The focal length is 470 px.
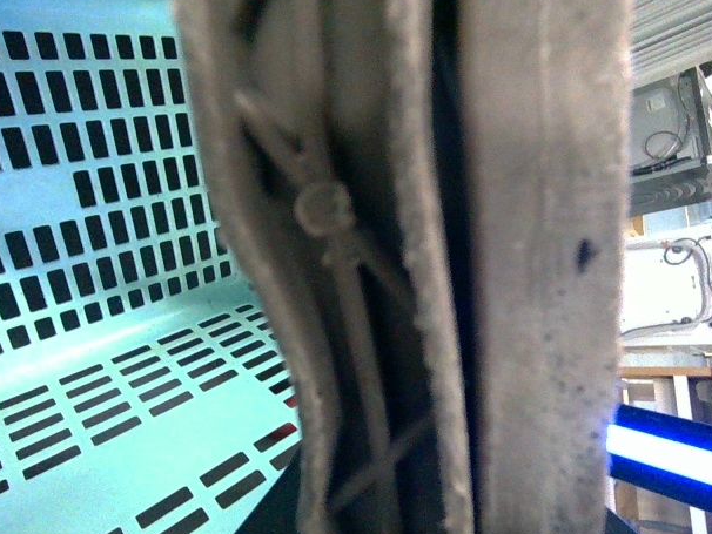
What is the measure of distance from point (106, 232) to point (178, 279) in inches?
1.12

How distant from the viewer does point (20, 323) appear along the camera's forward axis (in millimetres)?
136

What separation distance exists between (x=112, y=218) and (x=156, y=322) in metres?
0.038

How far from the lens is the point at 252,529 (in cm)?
5.5

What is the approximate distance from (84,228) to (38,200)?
0.014 m

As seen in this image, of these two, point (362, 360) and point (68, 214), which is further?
point (68, 214)

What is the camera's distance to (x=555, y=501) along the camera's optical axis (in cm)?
6.0

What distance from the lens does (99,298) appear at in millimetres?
147

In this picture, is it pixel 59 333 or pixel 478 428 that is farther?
pixel 59 333

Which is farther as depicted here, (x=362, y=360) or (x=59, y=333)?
(x=59, y=333)

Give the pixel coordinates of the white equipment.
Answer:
(676, 293)

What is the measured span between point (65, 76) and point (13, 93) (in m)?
0.013

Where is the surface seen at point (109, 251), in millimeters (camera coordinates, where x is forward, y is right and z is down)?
(145, -76, -5)

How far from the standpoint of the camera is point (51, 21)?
0.402ft

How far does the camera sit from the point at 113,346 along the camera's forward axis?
0.501 ft

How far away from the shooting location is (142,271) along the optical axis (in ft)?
0.504

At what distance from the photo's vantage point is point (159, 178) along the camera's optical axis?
0.493 feet

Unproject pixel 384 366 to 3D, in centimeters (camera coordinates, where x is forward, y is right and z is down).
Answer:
(5.9, 0.4, 1.3)
